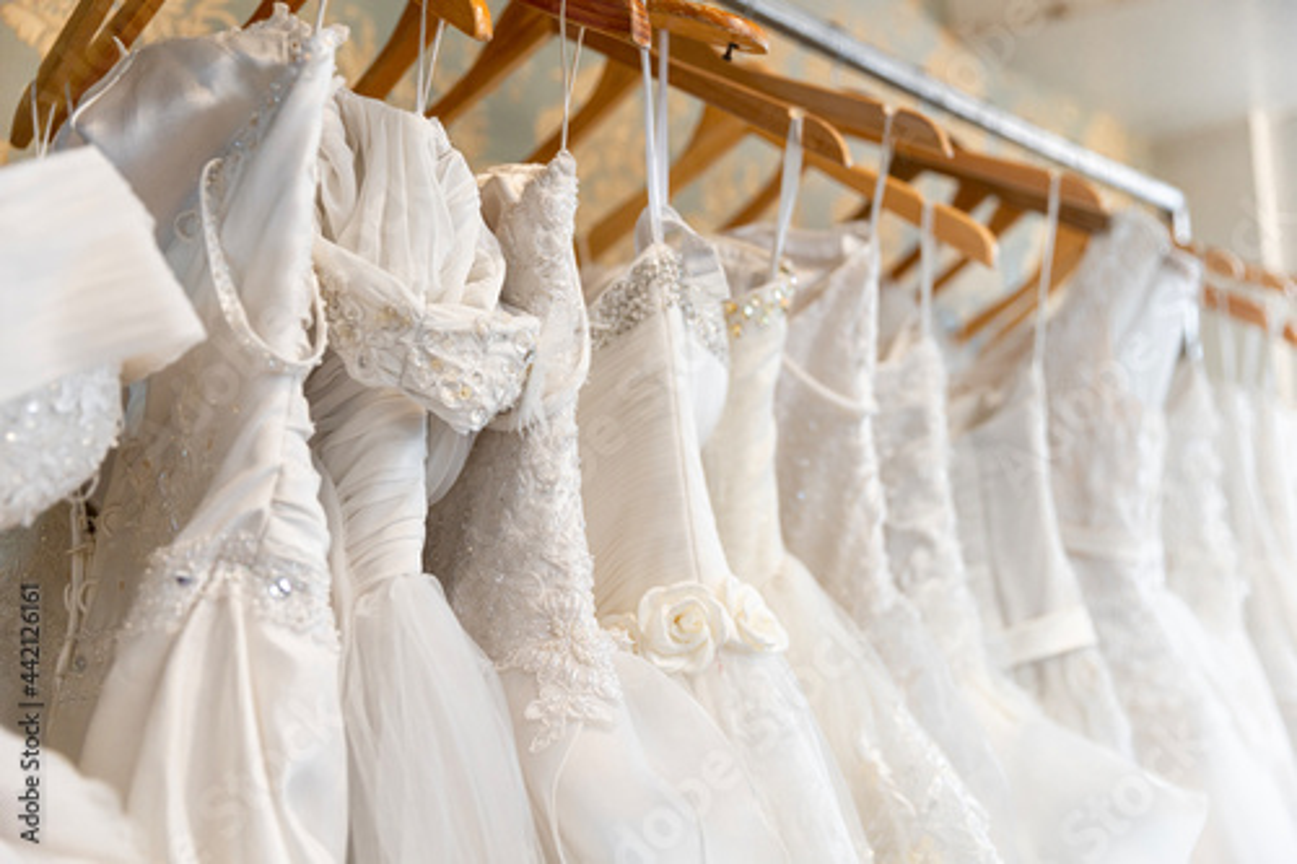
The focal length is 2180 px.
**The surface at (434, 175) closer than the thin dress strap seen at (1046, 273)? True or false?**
true

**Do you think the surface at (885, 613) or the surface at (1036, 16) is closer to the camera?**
the surface at (885, 613)

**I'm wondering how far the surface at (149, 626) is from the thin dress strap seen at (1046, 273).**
approximately 1.27 m

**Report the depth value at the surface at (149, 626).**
approximately 1.47 m

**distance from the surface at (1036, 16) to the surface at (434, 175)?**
approximately 1.42 m

